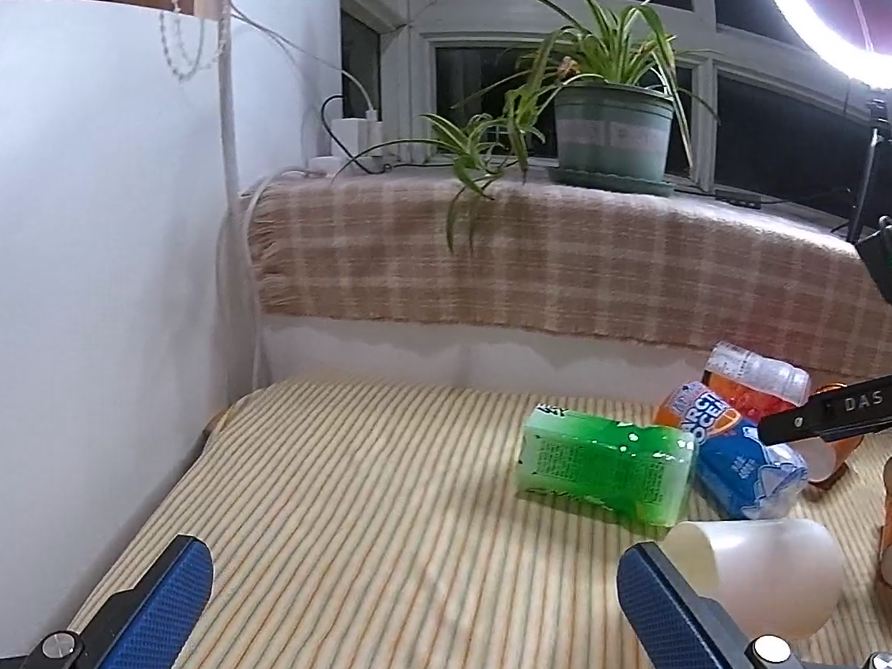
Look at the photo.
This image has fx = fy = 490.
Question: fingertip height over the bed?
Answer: about 0.130 m

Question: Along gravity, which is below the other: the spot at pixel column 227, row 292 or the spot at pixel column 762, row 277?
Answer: the spot at pixel column 227, row 292

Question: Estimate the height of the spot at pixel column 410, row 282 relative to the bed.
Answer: about 0.104 m

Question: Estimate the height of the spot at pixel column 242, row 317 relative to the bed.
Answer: about 0.067 m

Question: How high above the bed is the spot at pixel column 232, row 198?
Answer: about 0.194 m

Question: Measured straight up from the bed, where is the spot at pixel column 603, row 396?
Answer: about 0.000 m

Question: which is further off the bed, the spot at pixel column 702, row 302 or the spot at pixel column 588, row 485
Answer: the spot at pixel column 702, row 302

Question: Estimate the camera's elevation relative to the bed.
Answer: about 0.224 m

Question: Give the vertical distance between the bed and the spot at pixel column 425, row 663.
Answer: about 0.000 m

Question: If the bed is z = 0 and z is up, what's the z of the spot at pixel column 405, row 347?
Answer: about 0.034 m

